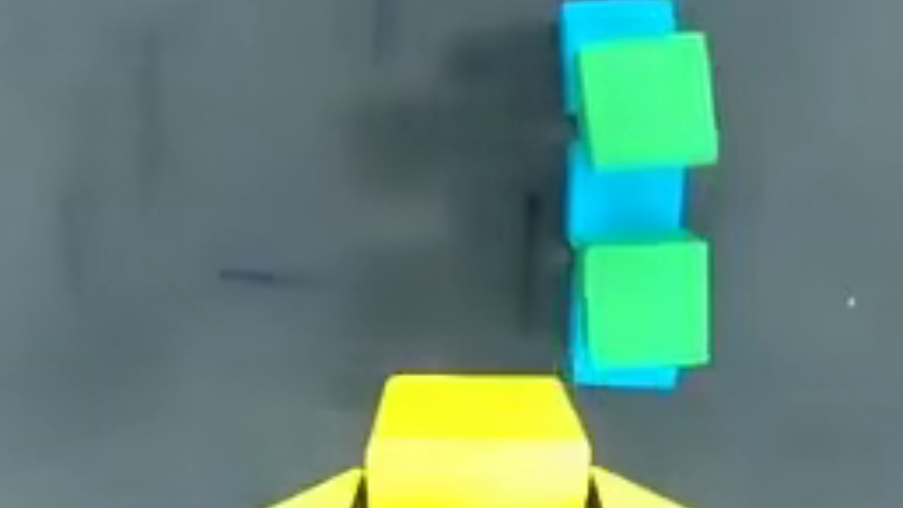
Tapping the green cube seen at x=645, y=89 on its right edge sends it which way, toward the centre or away from the centre of the image?
[A] away from the centre
[B] toward the centre
B
A vertical line starts at the photo's centre and slides sideways. To reach a side edge without ever crossing the green cube seen at x=645, y=89, which way should it slide, right or left?
[A] left
[B] right
A
